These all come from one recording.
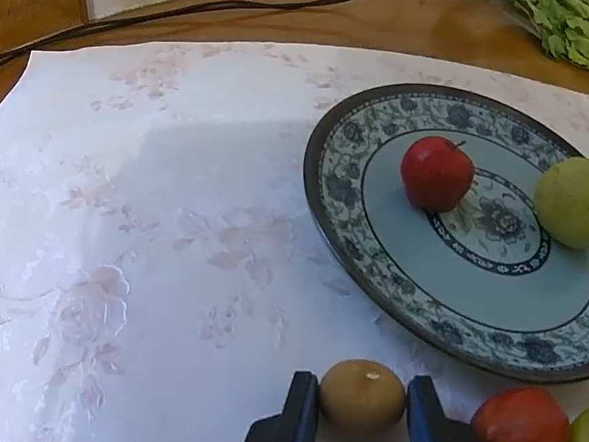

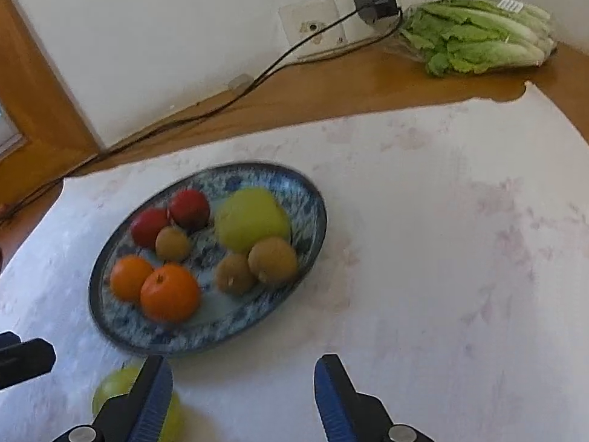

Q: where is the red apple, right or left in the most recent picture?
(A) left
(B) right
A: A
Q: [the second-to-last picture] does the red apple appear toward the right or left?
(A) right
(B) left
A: A
